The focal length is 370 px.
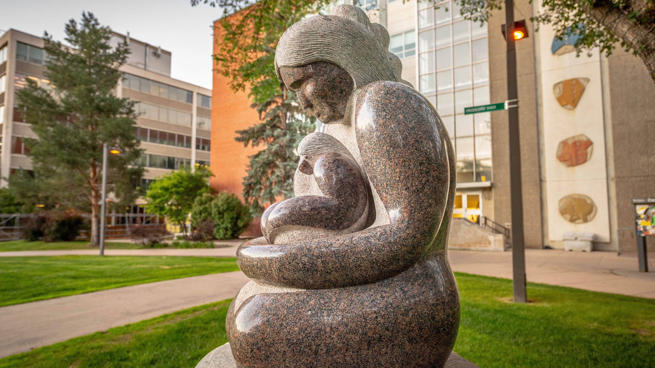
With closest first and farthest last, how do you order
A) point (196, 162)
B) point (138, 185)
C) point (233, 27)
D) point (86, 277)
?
point (86, 277) < point (233, 27) < point (138, 185) < point (196, 162)

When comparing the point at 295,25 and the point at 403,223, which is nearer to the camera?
the point at 403,223

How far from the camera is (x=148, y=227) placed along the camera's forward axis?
79.3ft

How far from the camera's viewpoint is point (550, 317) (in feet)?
18.7

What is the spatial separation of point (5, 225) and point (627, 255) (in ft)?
125

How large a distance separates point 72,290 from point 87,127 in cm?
1855

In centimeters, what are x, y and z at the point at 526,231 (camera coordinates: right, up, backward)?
(999, -241, -1870)

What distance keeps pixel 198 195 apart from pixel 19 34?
2446 centimetres

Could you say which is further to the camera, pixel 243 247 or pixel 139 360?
pixel 139 360

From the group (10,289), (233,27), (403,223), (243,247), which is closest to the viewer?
(403,223)

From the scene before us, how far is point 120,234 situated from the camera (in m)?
32.9

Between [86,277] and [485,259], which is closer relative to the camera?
[86,277]

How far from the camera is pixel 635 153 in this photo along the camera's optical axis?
1633 centimetres

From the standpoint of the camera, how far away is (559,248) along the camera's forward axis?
58.3ft

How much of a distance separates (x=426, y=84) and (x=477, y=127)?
418 centimetres

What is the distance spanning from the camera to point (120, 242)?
2470cm

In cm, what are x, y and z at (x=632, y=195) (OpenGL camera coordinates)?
(1333, -50, -1627)

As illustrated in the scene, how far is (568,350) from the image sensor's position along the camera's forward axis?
4406mm

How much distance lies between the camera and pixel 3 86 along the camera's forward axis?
3462cm

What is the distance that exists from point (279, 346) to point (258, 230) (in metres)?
26.5

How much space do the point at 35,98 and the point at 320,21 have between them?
2710 cm

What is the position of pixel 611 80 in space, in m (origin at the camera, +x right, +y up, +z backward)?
(12.86, 4.71, -16.81)

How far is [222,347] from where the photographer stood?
9.17 feet
